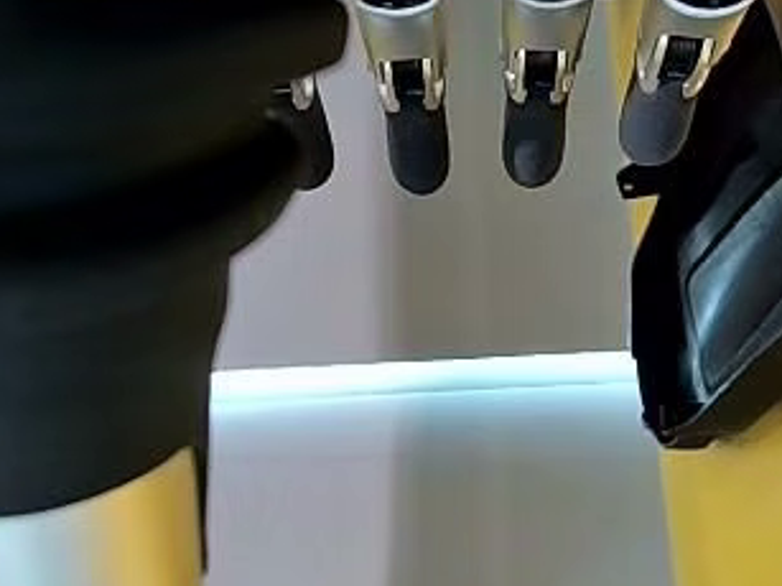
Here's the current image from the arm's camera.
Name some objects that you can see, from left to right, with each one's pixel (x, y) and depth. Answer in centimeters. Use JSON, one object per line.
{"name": "black plastic part", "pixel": [419, 146], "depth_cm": 17.8}
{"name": "black plastic part", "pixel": [533, 136], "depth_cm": 17.9}
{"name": "black plastic part", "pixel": [655, 126], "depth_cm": 16.3}

